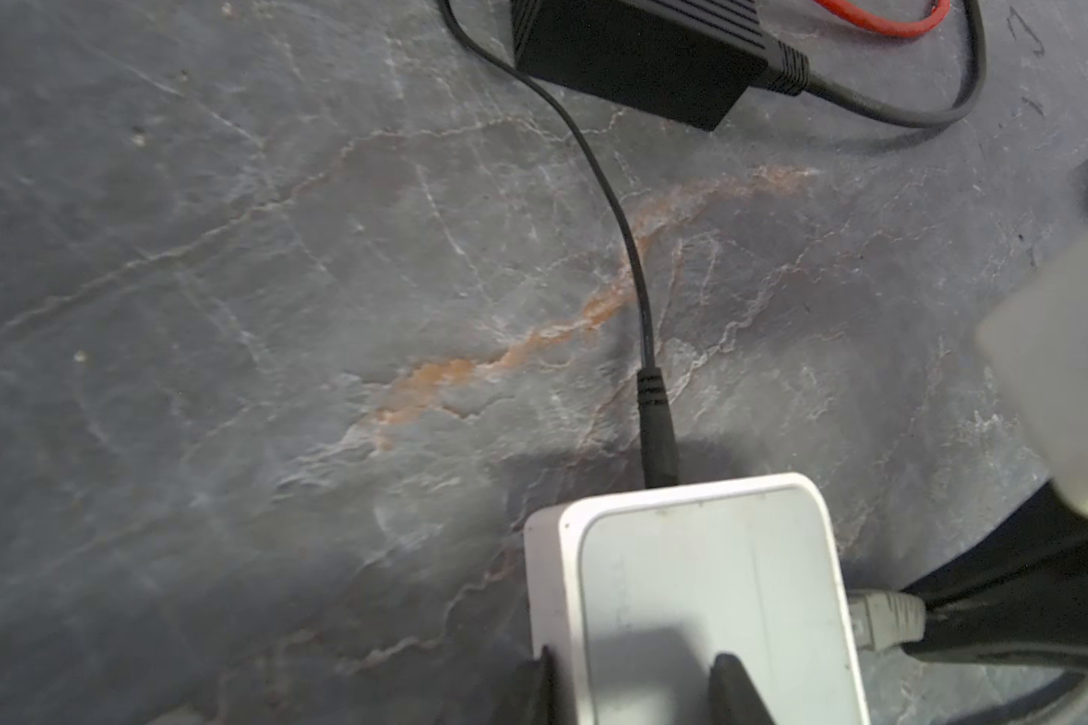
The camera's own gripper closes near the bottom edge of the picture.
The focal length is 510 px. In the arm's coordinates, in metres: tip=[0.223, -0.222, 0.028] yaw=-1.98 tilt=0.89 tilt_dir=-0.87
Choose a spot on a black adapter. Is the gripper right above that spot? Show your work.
Black adapter: pixel (639, 37)
Spot straight below the gripper: (615, 696)
Offset right in the image ≈ 0.003 m
Offset up in the image ≈ 0.144 m
Image right, in the arm's axes = (cos(yaw), sin(yaw)) = (cos(-1.98), sin(-1.98)) = (-0.398, -0.917)
Image up, in the arm's axes = (-sin(yaw), cos(yaw)) = (0.917, -0.398)
Move = offset right · image right + offset up · image up = 0.003 · (-0.398, -0.917) + 0.144 · (0.917, -0.398) = (0.131, -0.060) m
Goal = tip + move = (0.223, -0.222) + (0.131, -0.060) = (0.354, -0.282) m
Length of the move = √(0.131² + (-0.060)²) = 0.144 m
Lined up (within 0.02 m)? 0.144 ≥ 0.02, so no
